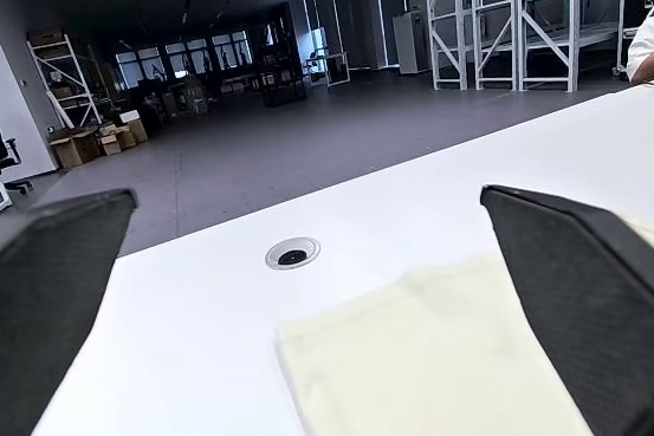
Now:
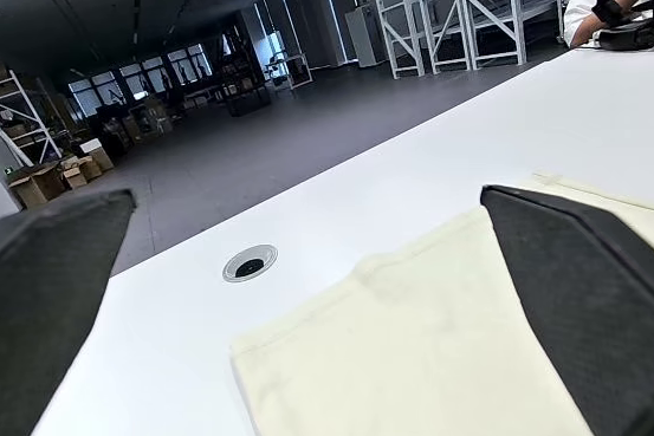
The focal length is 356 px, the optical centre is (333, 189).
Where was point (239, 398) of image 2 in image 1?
[285, 385]
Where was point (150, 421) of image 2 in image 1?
[196, 392]
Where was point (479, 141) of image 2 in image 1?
[534, 164]
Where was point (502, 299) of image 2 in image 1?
hidden
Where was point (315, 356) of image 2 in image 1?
[362, 356]
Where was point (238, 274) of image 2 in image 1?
[281, 262]
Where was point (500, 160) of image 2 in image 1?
[557, 187]
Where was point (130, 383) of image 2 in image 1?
[175, 352]
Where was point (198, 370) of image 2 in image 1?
[242, 350]
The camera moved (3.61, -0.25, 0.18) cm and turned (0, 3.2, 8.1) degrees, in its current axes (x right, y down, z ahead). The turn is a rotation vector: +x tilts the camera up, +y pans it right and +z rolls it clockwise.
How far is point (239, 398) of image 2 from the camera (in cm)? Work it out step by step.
Match in image 1: (285, 385)
Lens distortion: small
With the camera's turn undone = (285, 385) rotated by (0, -3.2, -8.1) degrees = (293, 393)
Disparity in x = 293 - 239 = 54 px
Pixels from centre = 293 - 333 = -40 px
Depth = (focal length · move right - pixels from centre · move ahead) / disparity = (356 · 3.61 - (-40) · 0.18) / 54 = (1285.16 - (-7.2)) / 54 = 1292.36 / 54 = 23.9 cm
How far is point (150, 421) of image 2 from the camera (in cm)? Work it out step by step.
Match in image 1: (196, 392)
Lens distortion: small
With the camera's turn undone = (196, 392) rotated by (0, -3.2, -8.1) degrees = (204, 415)
Disparity in x = 204 - 150 = 54 px
Pixels from centre = 204 - 333 = -129 px
Depth = (focal length · move right - pixels from centre · move ahead) / disparity = (356 · 3.61 - (-129) · 0.18) / 54 = (1285.16 - (-23.22)) / 54 = 1308.38 / 54 = 24.2 cm
